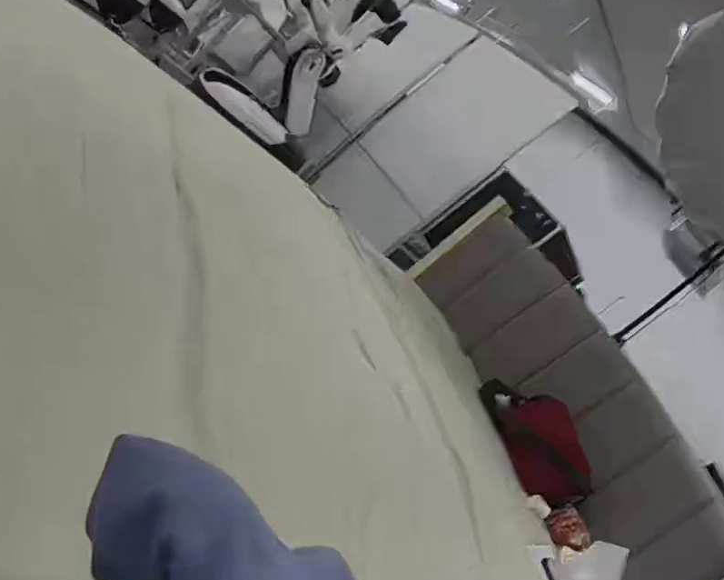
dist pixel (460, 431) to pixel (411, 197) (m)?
About 2.513 meters, straight-line.
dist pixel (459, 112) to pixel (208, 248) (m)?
About 3.107 meters, straight-line.
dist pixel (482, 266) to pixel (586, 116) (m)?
About 7.745 meters, straight-line.
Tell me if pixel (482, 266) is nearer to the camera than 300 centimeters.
yes
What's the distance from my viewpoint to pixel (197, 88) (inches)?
95.3 inches or so.
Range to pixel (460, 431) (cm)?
Depth: 81.4 centimeters.
